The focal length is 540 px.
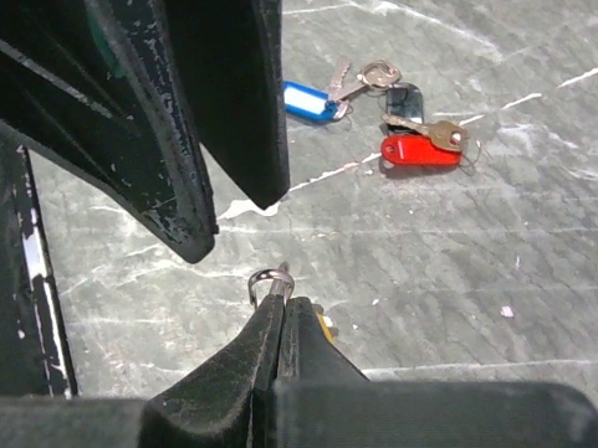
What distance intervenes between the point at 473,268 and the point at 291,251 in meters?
0.100

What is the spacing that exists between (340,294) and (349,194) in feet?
0.206

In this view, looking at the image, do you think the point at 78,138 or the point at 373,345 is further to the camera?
the point at 373,345

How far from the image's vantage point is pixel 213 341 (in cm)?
28.5

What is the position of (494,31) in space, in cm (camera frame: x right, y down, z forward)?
(13.2, -13.0, 36.6)

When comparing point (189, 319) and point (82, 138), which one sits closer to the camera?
point (82, 138)

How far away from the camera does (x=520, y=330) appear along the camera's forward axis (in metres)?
0.273

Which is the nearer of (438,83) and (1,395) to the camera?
(1,395)

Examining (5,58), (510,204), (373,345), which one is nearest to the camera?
(5,58)

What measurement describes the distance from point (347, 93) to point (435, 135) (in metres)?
0.063

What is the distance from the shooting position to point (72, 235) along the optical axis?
1.059 ft

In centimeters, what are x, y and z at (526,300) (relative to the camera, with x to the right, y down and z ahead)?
(12.0, 4.1, 28.0)

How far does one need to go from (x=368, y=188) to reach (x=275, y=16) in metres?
0.190

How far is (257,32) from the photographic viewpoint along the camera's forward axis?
134 millimetres

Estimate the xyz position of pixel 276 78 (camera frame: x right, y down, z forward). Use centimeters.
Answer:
(-0.6, -3.8, 14.2)

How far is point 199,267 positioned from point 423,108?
6.63 inches

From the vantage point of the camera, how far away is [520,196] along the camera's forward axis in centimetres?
30.7

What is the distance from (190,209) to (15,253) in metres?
0.241

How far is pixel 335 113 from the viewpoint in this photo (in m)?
0.343

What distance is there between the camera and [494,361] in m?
0.267

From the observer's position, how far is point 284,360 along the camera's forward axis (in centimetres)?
9.8

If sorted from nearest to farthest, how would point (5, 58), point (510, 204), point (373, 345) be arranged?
point (5, 58) → point (373, 345) → point (510, 204)

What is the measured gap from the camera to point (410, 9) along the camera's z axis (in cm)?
38.2
